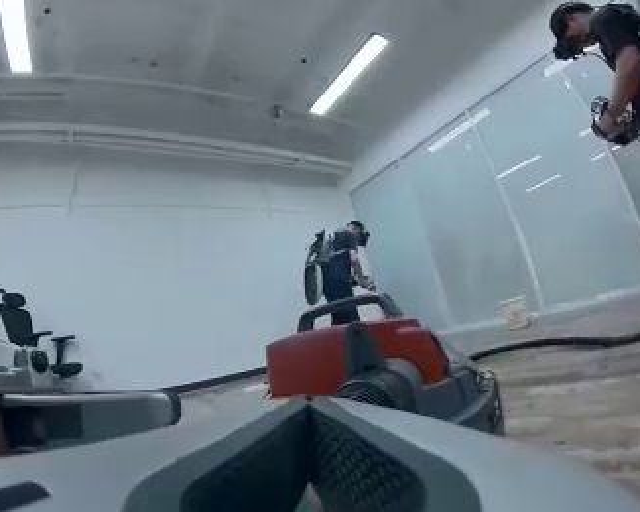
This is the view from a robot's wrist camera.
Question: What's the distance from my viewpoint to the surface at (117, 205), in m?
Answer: Around 2.943 m.

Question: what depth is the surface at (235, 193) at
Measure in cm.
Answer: Around 384.4 cm.

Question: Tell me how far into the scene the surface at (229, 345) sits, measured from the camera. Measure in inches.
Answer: Around 125.6 in.

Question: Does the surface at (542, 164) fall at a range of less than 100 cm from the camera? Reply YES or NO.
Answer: NO.

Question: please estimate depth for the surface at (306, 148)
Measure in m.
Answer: Around 4.497 m.

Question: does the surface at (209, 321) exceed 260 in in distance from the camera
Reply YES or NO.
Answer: NO.

